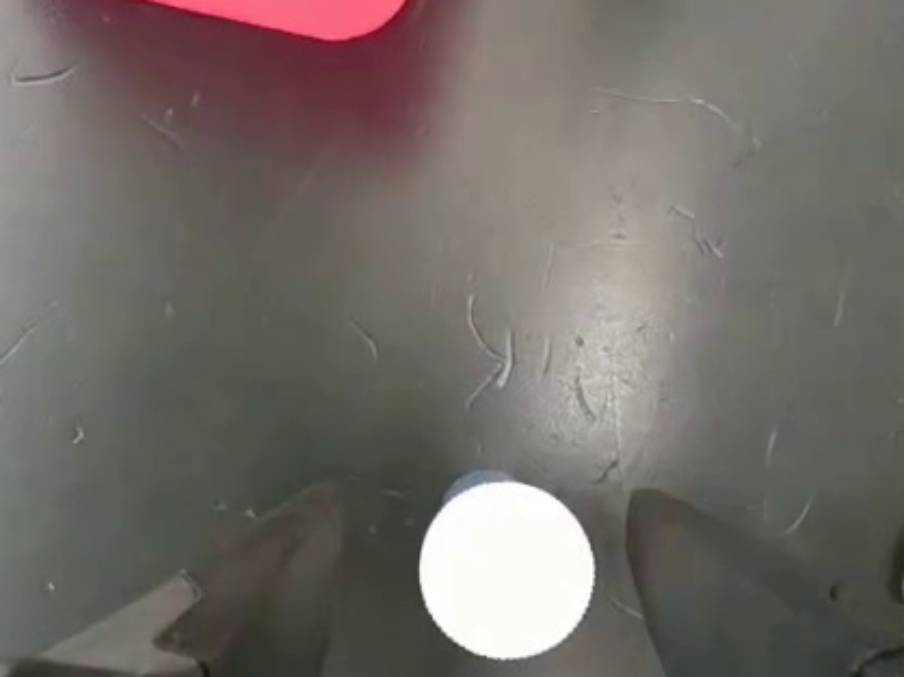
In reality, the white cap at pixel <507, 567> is 2.7 cm wide.
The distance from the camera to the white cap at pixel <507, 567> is 10.7 cm.
